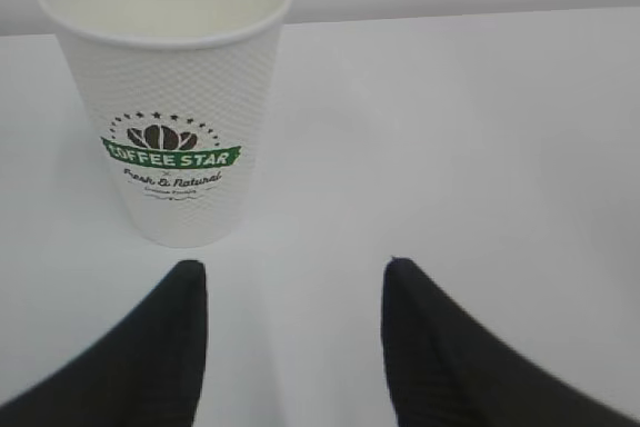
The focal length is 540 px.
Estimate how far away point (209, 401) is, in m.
0.20
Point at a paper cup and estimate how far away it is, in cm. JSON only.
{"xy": [168, 97], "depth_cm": 18.8}
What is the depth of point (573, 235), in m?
0.27
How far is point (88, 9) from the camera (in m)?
0.22
